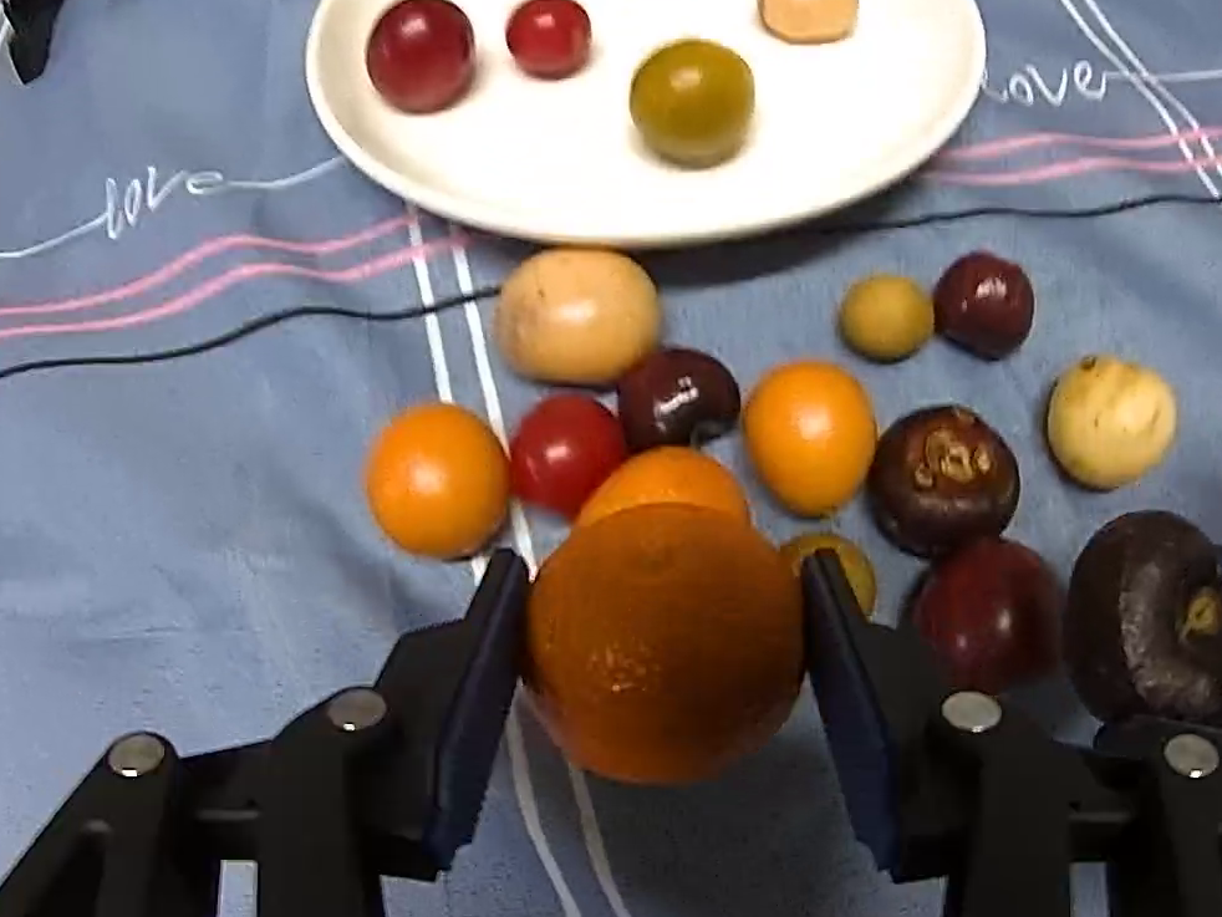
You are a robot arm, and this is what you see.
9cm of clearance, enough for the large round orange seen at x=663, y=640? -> Yep
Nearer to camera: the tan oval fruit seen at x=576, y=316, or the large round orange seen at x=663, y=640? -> The large round orange
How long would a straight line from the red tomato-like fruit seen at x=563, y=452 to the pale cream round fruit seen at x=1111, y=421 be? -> 14.5cm
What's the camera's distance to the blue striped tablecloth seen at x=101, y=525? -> 19.1cm
